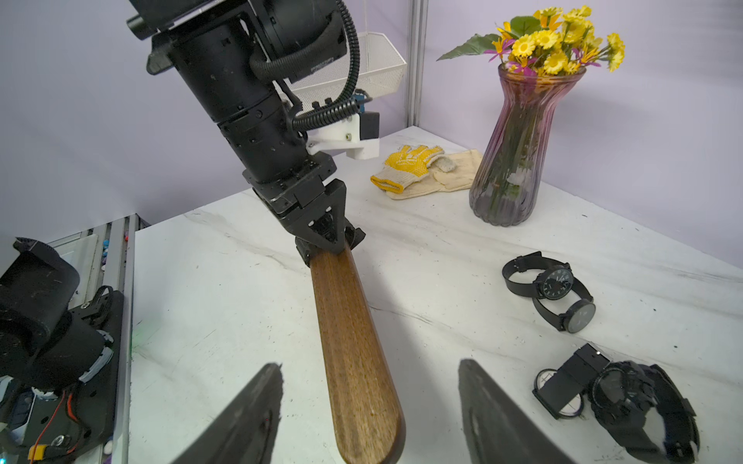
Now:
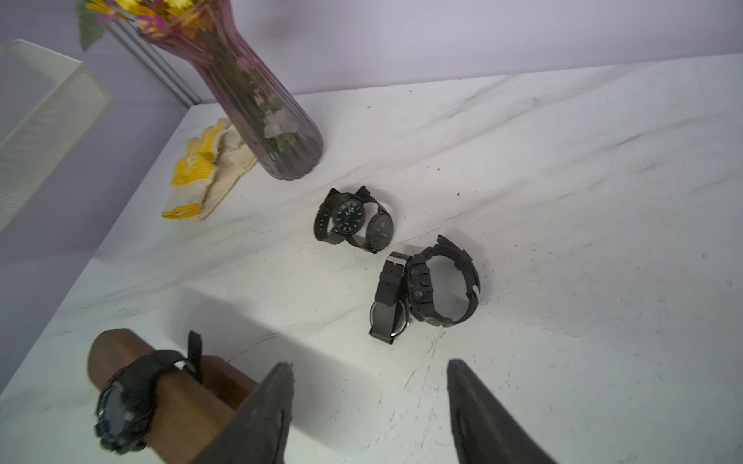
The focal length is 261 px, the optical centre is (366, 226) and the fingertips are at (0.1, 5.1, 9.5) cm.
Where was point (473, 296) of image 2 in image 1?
[687, 451]
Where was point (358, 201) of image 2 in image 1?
[570, 277]
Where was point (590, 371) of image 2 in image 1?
out of view
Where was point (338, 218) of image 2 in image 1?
[549, 276]
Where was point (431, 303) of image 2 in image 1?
[641, 421]
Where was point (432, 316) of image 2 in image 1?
[628, 431]
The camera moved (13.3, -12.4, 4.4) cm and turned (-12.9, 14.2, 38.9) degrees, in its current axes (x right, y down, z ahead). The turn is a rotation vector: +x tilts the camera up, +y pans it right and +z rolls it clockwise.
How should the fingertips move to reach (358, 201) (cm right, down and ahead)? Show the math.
Match in image 1: (570, 277)
Lens distortion: small
With the camera's turn undone = (570, 277) rotated by (12.9, -14.2, -38.9) degrees = (460, 115)
Disparity in x = 460 - 358 = 102 px
Pixels from centre = 460 - 366 = 94 px
Depth = (focal length · move right - pixels from centre · move ahead) / disparity = (261 · 13.3 - 94 · 4.4) / 102 = (3471.3 - 413.6) / 102 = 3057.7 / 102 = 30.0 cm
Right of the camera ≈ -0.9 cm
Down from the camera ≈ -2.7 cm
From the fingertips = (right, down, depth) - fingertips = (-0.9, -2.7, 30.0) - (0.1, 5.1, 9.5) = (-1.0, -7.8, 20.5) cm
Between the fingers? no
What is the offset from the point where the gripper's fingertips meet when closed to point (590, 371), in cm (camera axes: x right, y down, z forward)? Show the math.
Match in image 1: out of view, so can't triangulate
Estimated depth ≈ 21.0 cm
Right of the camera ≈ 18.1 cm
Down from the camera ≈ 10.9 cm
From the fingertips = (right, down, depth) - fingertips = (18.1, 10.9, 21.0) - (0.1, 5.1, 9.5) = (18.0, 5.8, 11.5) cm
Between the fingers? no
